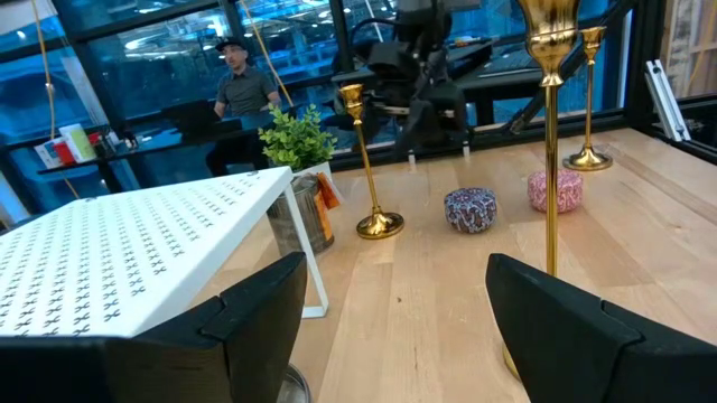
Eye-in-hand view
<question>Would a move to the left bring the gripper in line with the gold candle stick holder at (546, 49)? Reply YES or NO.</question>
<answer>NO</answer>
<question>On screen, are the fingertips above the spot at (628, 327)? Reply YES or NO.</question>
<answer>YES</answer>
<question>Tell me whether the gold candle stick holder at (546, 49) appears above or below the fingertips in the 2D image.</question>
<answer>above</answer>
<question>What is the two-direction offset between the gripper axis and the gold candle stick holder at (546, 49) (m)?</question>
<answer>0.088 metres to the right, 0.068 metres up</answer>
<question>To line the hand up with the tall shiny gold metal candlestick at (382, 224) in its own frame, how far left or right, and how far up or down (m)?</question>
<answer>0.017 metres to the right, 0.139 metres down</answer>
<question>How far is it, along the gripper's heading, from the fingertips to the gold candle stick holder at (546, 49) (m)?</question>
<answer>0.114 metres</answer>
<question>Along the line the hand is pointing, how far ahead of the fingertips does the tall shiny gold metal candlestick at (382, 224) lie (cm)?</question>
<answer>36.4 centimetres</answer>
